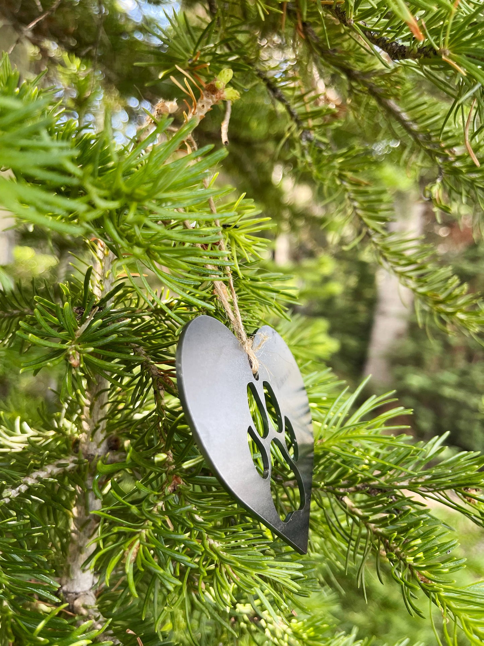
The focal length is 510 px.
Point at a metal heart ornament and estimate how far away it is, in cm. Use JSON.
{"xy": [232, 419], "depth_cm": 16.7}
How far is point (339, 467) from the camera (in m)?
0.23
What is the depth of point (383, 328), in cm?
223.3
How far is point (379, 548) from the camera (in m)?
0.20
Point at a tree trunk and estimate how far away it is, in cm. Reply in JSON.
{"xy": [392, 298], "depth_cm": 214.9}
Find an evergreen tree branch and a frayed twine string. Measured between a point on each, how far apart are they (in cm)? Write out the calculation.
Evergreen tree branch: pixel (85, 494), depth ≈ 21.2 cm
Frayed twine string: pixel (224, 291), depth ≈ 18.7 cm
Difference across the image ≈ 10.2 cm
Depth difference = 21.2 - 18.7 = 2.5 cm
Total distance = sqrt(difference across the image^2 + depth difference^2) = sqrt(10.2^2 + 2.5^2) = 10.5 cm
